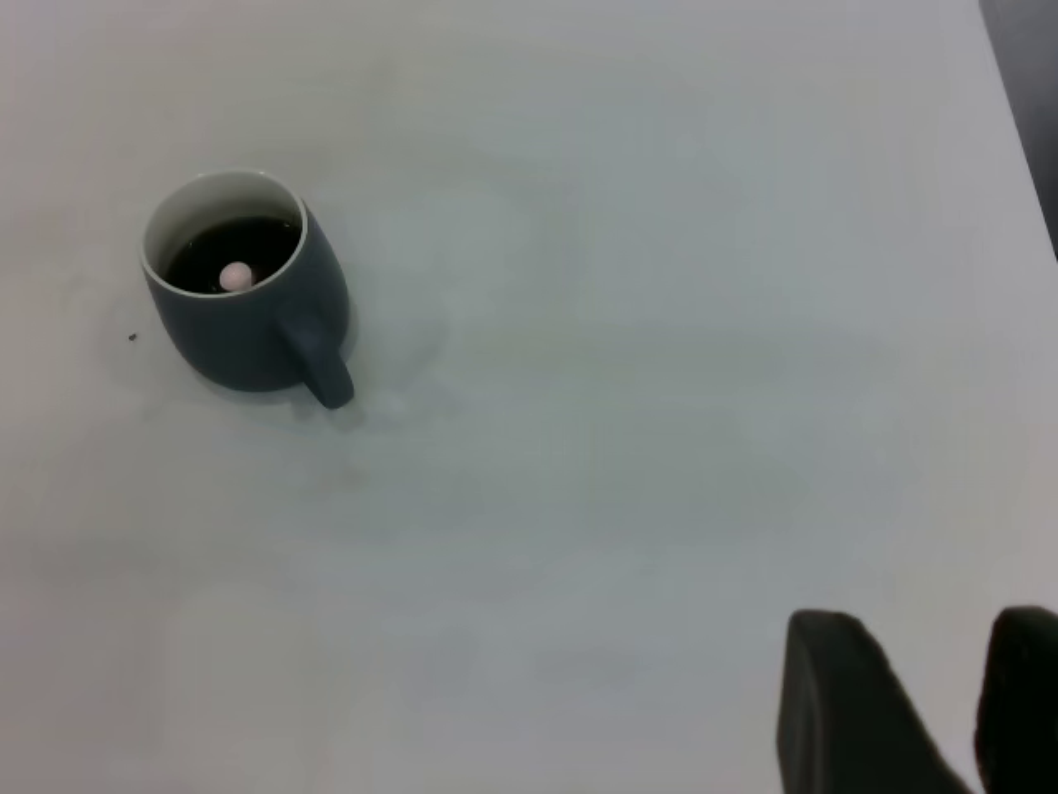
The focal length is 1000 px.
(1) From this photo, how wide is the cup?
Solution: 9.4 cm, roughly.
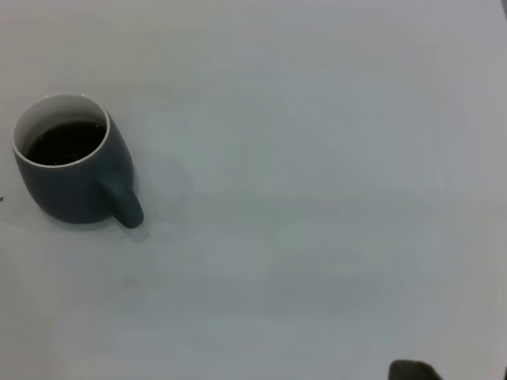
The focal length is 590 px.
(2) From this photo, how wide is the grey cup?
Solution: 9.2 cm, roughly.
